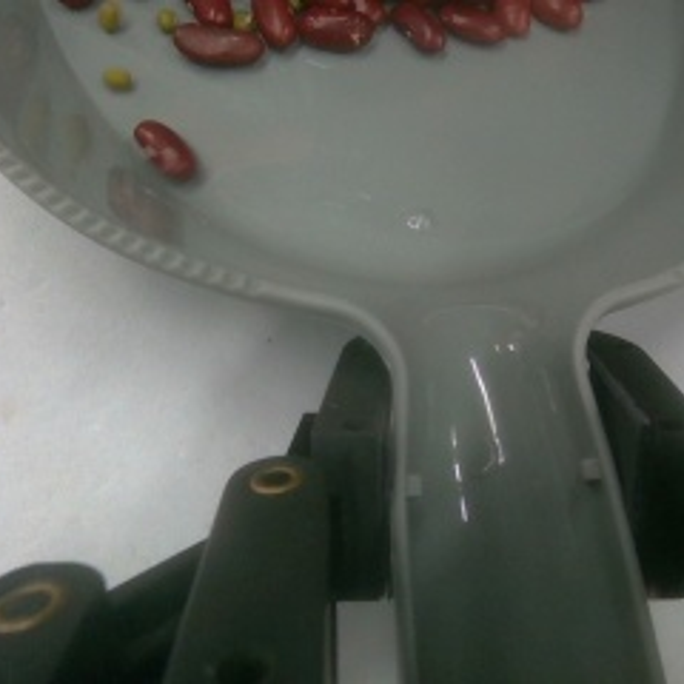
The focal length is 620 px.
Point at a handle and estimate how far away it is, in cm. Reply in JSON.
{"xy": [517, 577], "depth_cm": 7.1}
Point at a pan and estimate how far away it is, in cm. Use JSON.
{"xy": [463, 195], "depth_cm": 11.8}
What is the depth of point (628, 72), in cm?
14.0
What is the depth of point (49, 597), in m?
0.05
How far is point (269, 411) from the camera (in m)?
0.11
